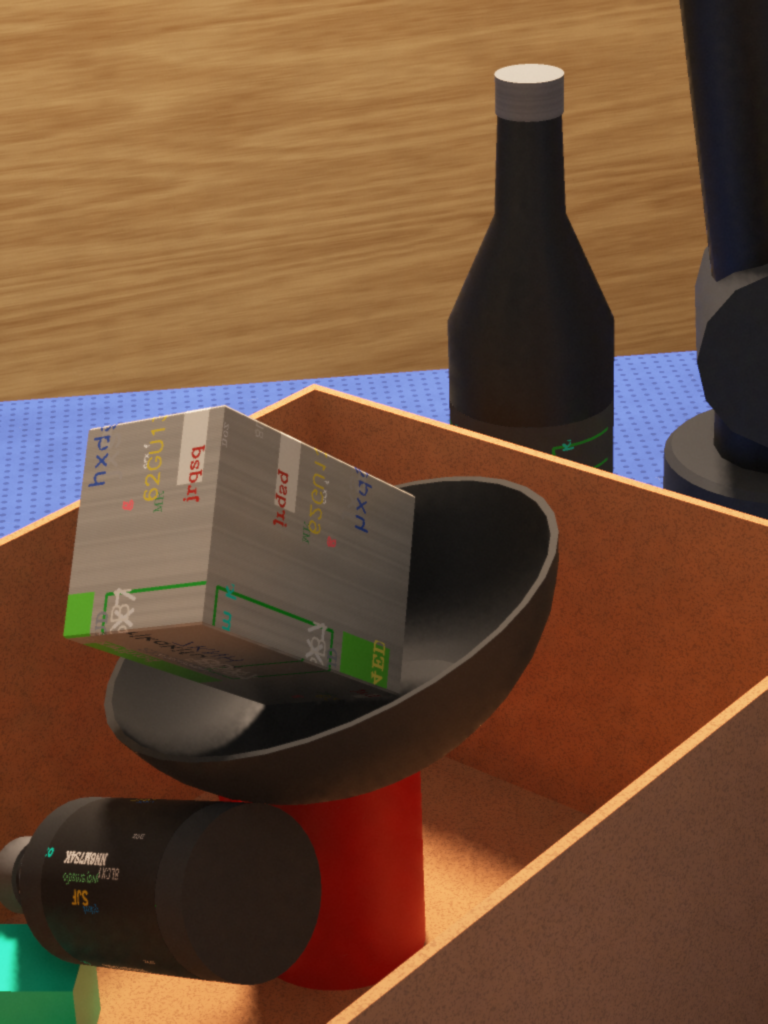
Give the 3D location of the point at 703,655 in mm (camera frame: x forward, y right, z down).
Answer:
(932, 130, 58)

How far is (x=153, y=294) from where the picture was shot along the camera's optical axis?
3326 millimetres

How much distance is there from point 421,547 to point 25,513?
0.46 meters

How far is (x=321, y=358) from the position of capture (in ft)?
11.36

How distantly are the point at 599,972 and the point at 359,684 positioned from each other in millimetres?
150

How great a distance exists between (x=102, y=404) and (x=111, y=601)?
66.5 cm

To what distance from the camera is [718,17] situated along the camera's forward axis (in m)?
1.14

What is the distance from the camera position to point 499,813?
1.01 metres

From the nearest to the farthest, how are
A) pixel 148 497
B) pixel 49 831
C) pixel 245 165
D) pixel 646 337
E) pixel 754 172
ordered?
pixel 148 497 < pixel 49 831 < pixel 754 172 < pixel 245 165 < pixel 646 337

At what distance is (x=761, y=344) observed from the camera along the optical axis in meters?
1.19

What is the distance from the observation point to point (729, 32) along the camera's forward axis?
3.729 feet

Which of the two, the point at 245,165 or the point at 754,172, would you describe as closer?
the point at 754,172

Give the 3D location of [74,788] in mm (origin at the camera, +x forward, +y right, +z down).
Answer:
(966, -130, 117)

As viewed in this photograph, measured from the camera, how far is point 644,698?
96.2 cm

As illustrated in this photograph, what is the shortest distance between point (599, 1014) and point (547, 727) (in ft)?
0.89

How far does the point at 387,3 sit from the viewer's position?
3266 millimetres

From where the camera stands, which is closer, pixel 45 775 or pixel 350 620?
pixel 350 620
